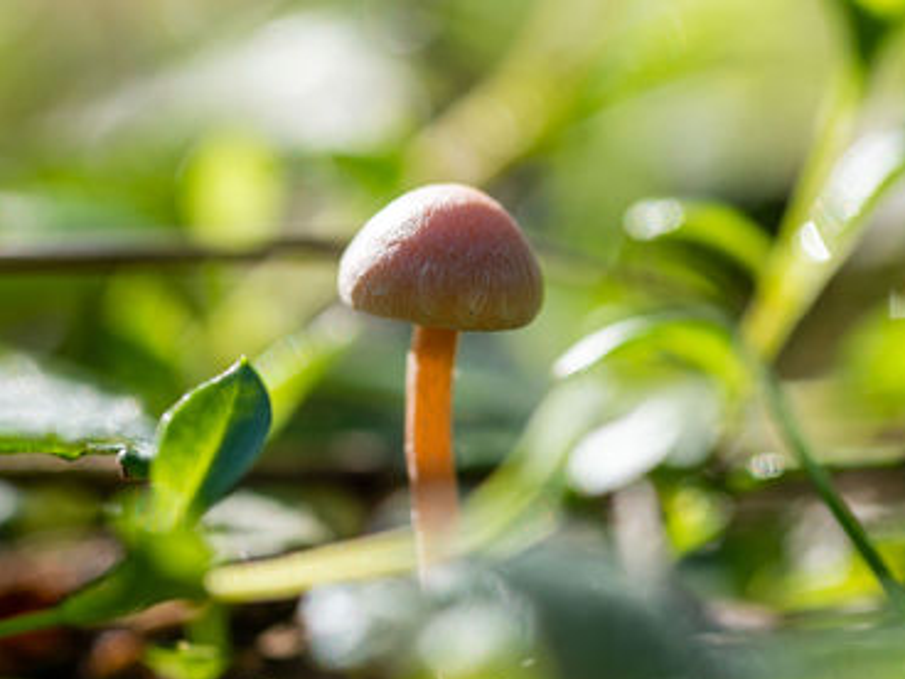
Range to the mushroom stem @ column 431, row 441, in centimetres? Roughly 14.9 centimetres.
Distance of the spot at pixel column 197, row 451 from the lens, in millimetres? Roughly 125 millimetres.
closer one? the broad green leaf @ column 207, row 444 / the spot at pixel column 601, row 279 The broad green leaf @ column 207, row 444.
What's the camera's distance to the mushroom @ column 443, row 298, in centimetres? Roughly 13.6 centimetres.
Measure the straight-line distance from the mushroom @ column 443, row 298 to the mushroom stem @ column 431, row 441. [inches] Roughly 0.7 inches.
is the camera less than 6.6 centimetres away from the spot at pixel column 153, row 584 No.
